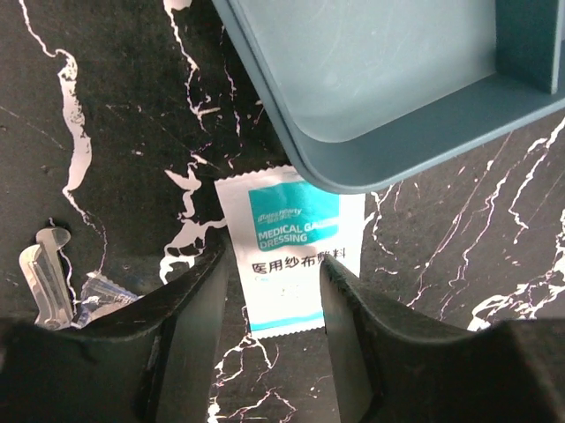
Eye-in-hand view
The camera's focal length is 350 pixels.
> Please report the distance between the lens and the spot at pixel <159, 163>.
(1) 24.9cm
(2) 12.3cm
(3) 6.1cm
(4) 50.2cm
(2)
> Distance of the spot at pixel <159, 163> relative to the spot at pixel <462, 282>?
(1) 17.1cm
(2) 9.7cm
(1)
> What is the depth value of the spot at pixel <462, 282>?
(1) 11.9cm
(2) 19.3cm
(2)
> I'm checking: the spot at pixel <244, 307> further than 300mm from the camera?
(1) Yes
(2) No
(2)
